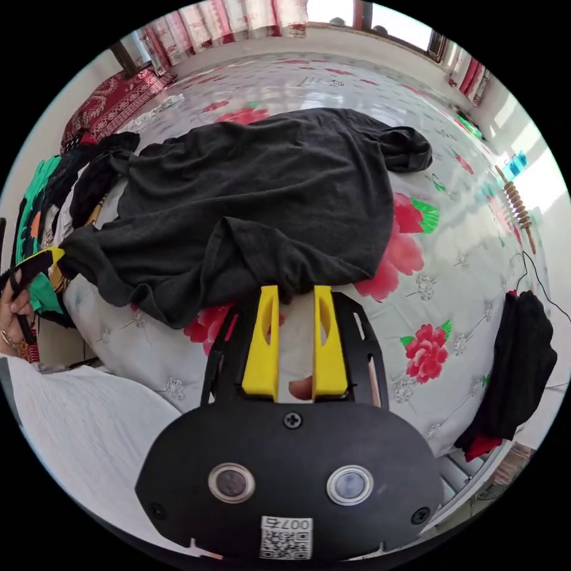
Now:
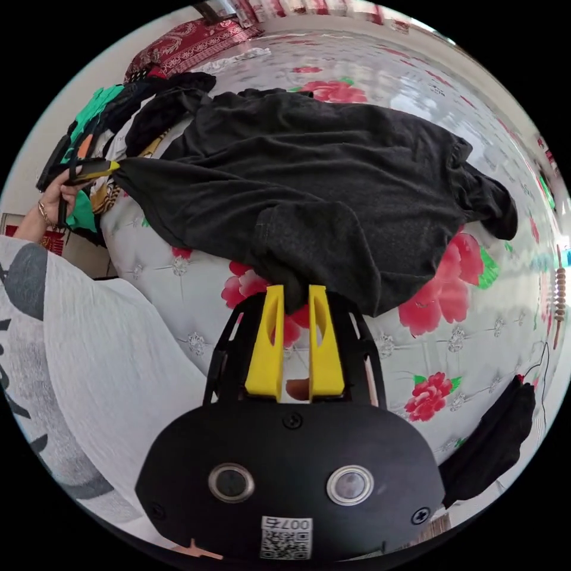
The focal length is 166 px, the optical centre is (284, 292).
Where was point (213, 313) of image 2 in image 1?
[184, 353]
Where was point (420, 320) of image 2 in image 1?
[378, 284]
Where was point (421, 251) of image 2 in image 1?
[352, 225]
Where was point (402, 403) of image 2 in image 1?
[403, 370]
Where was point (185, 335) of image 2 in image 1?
[163, 384]
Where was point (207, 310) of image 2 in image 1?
[176, 351]
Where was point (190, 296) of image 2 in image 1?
[156, 344]
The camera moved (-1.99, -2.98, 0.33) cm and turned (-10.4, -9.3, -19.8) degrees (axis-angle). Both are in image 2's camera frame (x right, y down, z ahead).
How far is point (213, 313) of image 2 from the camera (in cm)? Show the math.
Match in image 1: (184, 353)
Lens distortion: too large to triangulate
Estimated depth ≈ 21.1 cm
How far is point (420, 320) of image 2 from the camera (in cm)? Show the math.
Match in image 1: (378, 284)
Lens distortion: too large to triangulate
Estimated depth ≈ 16.3 cm
